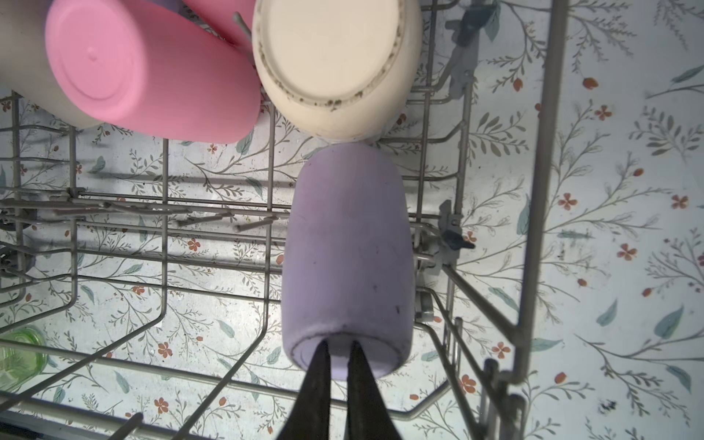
Please compare the spot at column 412, row 68 and the spot at column 601, row 334 and say which is nearer to the camera. spot at column 412, row 68
What is the distance between the camera and the spot at column 598, row 255 (centimeters)? Round it. Digits only. 22
Checking: how far is the spot at column 383, row 193 from my camera right now (centimeters)? Round it. Digits only. 13
How far is the spot at column 225, row 220 from me, looking through this camera (centimeters)? Round it. Digits only. 27
If I drew a straight line from the spot at column 225, row 220 to the spot at column 412, row 68, how long would it be (centimeters)? Round it. Digits only. 23
What's the depth of the spot at column 78, row 237 in this frame (centimeters)? Round it. Digits only. 30
Depth reading at the spot at column 148, row 349 (centimeters)? Round it. Digits only. 29
